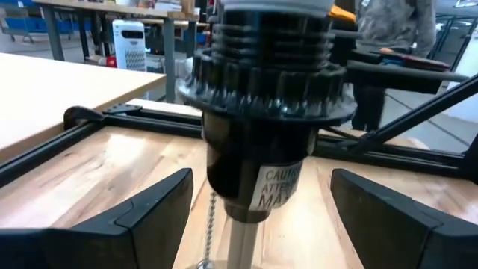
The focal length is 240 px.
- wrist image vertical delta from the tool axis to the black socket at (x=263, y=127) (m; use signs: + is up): 0.04
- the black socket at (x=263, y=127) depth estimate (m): 0.06
